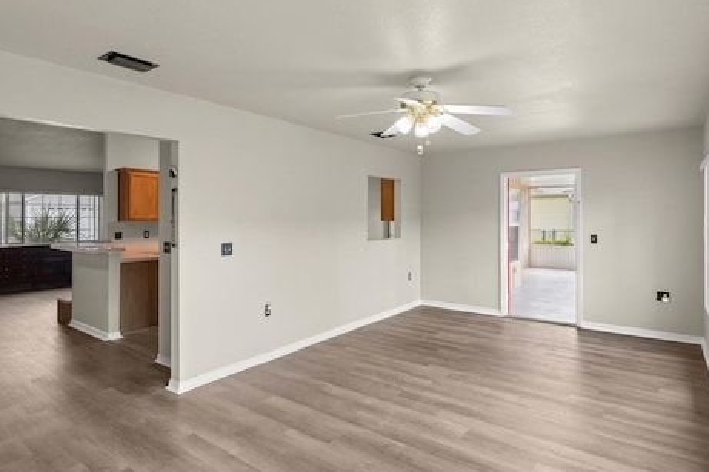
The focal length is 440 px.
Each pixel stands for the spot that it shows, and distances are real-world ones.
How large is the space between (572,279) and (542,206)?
134 inches

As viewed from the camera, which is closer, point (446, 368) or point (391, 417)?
point (391, 417)

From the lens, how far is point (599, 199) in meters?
5.46

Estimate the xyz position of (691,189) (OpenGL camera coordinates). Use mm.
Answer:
(3721, 519, -4914)

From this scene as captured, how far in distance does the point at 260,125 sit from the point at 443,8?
8.30ft

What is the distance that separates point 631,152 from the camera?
206 inches

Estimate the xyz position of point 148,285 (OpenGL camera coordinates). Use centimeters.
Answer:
(-256, -60, -539)

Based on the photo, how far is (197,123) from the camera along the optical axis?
3.63 meters

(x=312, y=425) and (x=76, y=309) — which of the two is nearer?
(x=312, y=425)

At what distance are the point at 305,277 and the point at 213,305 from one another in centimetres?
123

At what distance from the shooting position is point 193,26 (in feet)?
7.32

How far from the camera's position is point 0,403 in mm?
3275

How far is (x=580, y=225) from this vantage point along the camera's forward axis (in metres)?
5.56

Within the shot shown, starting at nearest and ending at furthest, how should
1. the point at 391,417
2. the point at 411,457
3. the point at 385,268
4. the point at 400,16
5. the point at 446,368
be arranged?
the point at 400,16
the point at 411,457
the point at 391,417
the point at 446,368
the point at 385,268

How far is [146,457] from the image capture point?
8.48ft

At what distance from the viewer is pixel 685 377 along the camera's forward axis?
390 cm

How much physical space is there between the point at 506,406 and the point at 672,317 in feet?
9.99

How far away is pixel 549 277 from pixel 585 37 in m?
9.03

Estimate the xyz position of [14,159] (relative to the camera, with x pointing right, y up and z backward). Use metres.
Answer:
(-6.32, 1.44, -7.93)

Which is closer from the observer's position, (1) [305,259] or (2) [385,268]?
(1) [305,259]

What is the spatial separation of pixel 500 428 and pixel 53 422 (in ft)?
9.98

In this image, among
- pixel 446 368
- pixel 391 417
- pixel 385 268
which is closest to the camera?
pixel 391 417

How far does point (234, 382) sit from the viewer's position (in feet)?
12.5
